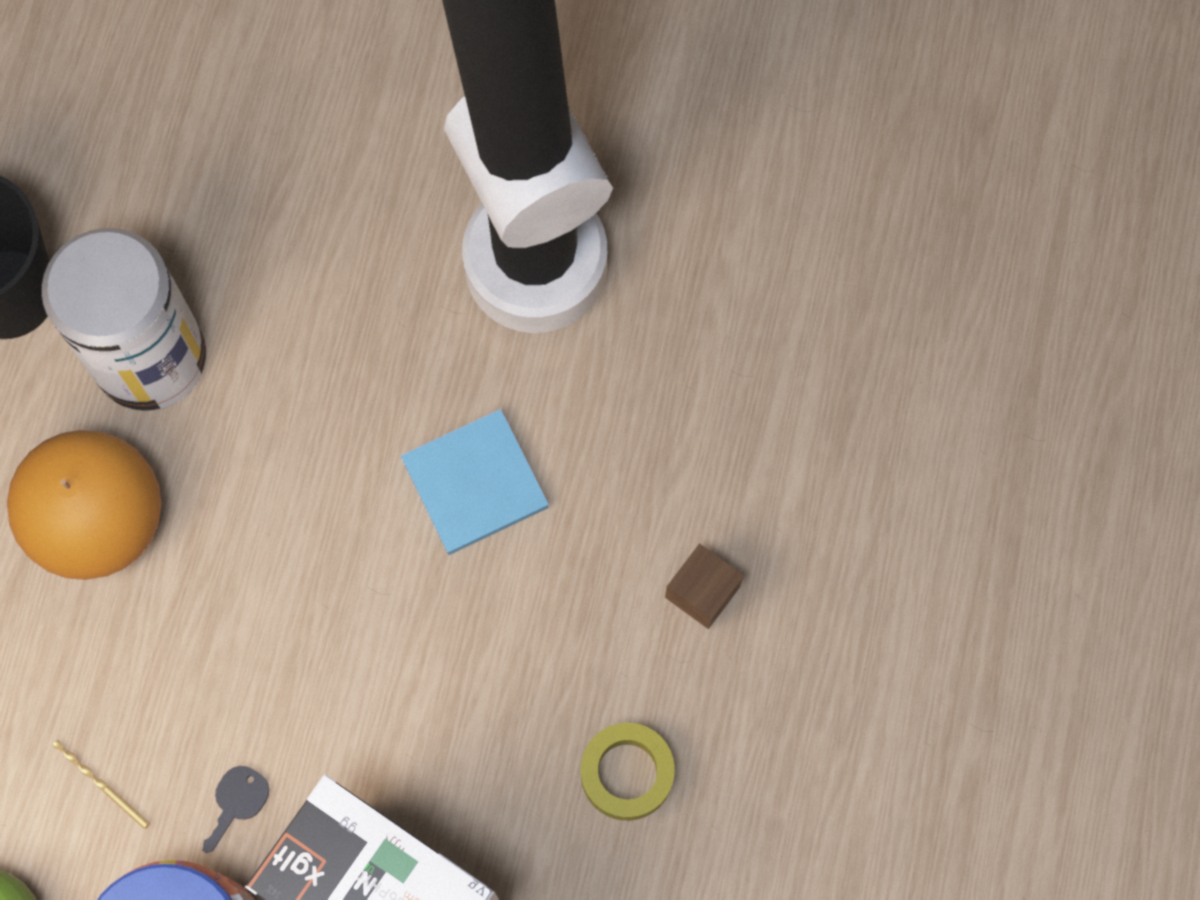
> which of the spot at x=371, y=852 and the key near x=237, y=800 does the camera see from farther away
the key near x=237, y=800
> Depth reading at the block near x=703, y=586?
about 115.7 centimeters
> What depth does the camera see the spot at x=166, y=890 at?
about 104.2 centimeters
